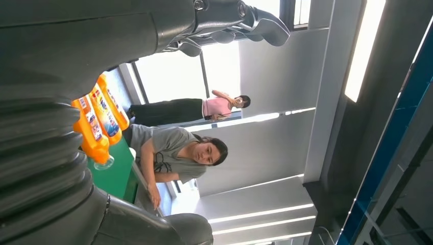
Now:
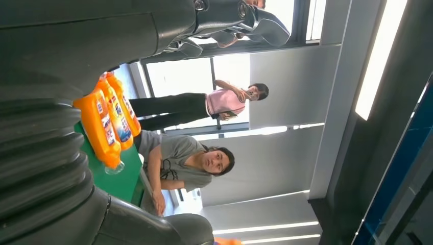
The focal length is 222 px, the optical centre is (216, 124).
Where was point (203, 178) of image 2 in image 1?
[197, 169]
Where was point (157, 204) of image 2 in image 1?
[153, 198]
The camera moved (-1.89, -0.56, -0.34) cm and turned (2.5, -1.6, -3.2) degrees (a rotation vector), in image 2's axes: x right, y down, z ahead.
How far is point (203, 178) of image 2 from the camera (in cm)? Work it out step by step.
In image 1: (197, 169)
Lens distortion: small
With the camera's turn undone = (197, 169) rotated by (-2.5, 1.6, 3.2) degrees = (200, 178)
Shift in x = 200 − 203 = -3 px, too small to triangulate
Estimated depth ≈ 143.0 cm
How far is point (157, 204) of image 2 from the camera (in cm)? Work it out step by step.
In image 1: (153, 198)
Lens distortion: small
With the camera's turn undone = (153, 198) rotated by (-2.5, 1.6, 3.2) degrees = (154, 205)
Shift in x = 154 − 157 = -3 px, too small to triangulate
Estimated depth ≈ 129.2 cm
